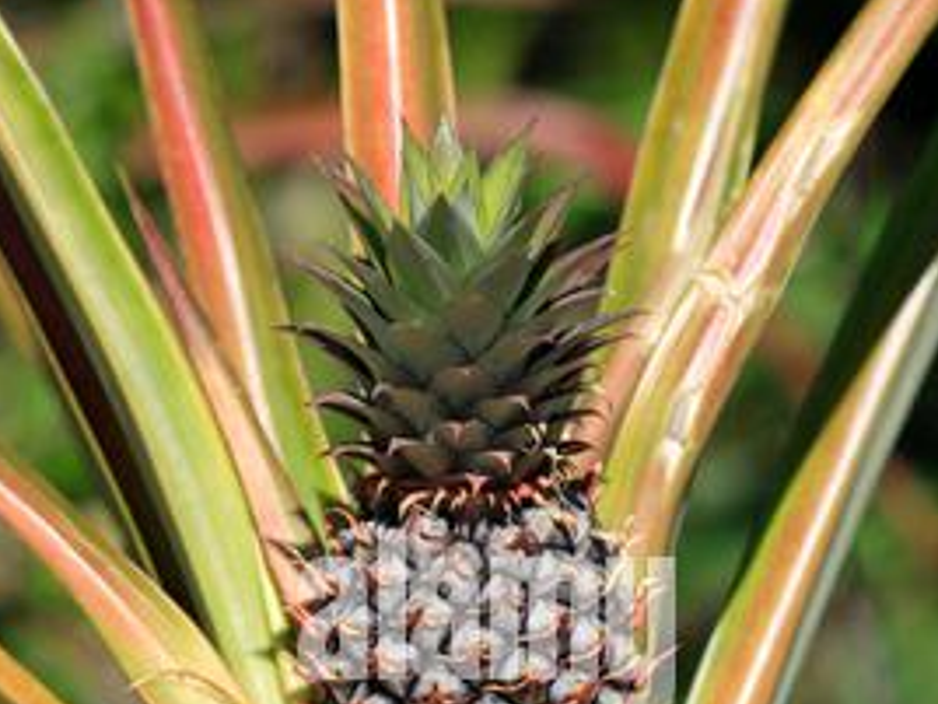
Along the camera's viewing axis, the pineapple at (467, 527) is 105.8 centimeters out.
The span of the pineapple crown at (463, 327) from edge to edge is 10.0 centimeters.
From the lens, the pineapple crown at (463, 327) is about 104.5 centimeters away.
